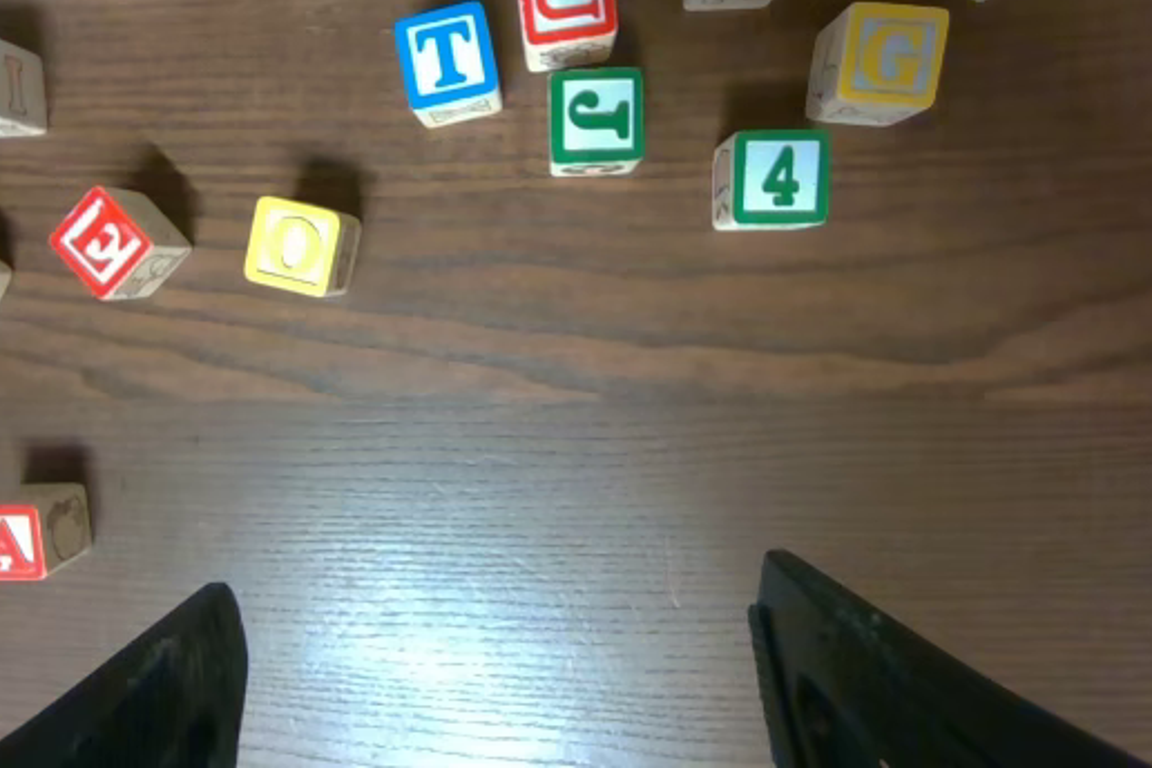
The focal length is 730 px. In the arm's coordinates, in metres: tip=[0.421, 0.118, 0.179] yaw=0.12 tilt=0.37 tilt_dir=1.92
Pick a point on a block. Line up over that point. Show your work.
Block: at (443, 39)
Going straight down, the gripper lands at: (523, 423)
Error right in the picture ≈ -0.026 m
Error up in the picture ≈ 0.132 m
Picture right, in the arm's axes = (cos(yaw), sin(yaw)) = (cos(0.12), sin(0.12)) = (0.993, 0.120)
Picture up, in the arm's axes = (-sin(yaw), cos(yaw)) = (-0.120, 0.993)
Move = error right × picture right + error up × picture up = -0.026 × (0.993, 0.120) + 0.132 × (-0.120, 0.993) = (-0.042, 0.128) m
Goal = tip + move = (0.421, 0.118) + (-0.042, 0.128) = (0.379, 0.246) m
Distance to move = √((-0.042)² + 0.128²) = 0.135 m
Lined up before moving (within 0.02 m)? 0.135 ≥ 0.02, so no
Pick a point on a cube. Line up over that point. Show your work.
Cube: at (119, 244)
Going straight down, the gripper lands at: (523, 423)
Error right in the picture ≈ -0.142 m
Error up in the picture ≈ 0.066 m
Picture right, in the arm's axes = (cos(yaw), sin(yaw)) = (cos(0.12), sin(0.12)) = (0.993, 0.120)
Picture up, in the arm's axes = (-sin(yaw), cos(yaw)) = (-0.120, 0.993)
Move = error right × picture right + error up × picture up = -0.142 × (0.993, 0.120) + 0.066 × (-0.120, 0.993) = (-0.149, 0.048) m
Goal = tip + move = (0.421, 0.118) + (-0.149, 0.048) = (0.272, 0.166) m
Distance to move = √((-0.149)² + 0.048²) = 0.157 m
Lined up before moving (within 0.02 m)? 0.157 ≥ 0.02, so no
